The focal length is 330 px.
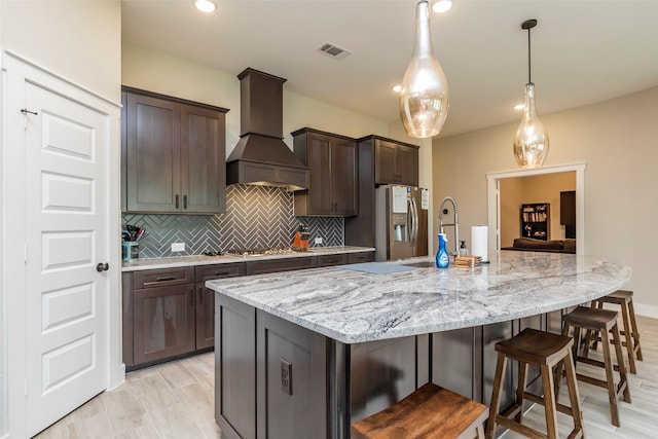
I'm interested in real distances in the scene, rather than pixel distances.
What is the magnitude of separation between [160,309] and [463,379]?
8.10ft

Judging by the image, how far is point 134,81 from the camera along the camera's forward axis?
3303mm

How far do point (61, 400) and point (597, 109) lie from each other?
6.78m

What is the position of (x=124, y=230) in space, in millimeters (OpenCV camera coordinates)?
(-1943, 108, 3148)

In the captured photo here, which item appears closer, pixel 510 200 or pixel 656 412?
pixel 656 412

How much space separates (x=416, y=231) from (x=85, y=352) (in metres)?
4.07

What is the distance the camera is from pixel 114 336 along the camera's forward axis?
252 centimetres

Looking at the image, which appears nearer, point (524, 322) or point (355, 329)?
point (355, 329)

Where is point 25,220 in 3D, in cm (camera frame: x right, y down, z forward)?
(-175, 1, 191)

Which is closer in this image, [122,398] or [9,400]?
[9,400]

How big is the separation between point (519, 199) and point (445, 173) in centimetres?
417

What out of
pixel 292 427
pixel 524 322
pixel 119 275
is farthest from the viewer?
pixel 119 275

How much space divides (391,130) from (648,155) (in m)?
3.55

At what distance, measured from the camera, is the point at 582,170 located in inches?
194

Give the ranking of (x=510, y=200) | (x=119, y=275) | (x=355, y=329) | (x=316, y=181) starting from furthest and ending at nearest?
(x=510, y=200) → (x=316, y=181) → (x=119, y=275) → (x=355, y=329)

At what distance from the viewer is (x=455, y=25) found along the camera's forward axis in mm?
2908

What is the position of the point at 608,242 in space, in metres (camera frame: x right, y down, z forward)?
(3.97, 0.32, 4.70)

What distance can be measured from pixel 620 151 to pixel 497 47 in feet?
9.23

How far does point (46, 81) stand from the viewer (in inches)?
79.0

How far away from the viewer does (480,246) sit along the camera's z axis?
2598 millimetres

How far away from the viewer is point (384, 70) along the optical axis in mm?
3832

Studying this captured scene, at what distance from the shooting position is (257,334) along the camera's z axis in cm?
156

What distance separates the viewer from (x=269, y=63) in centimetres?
365
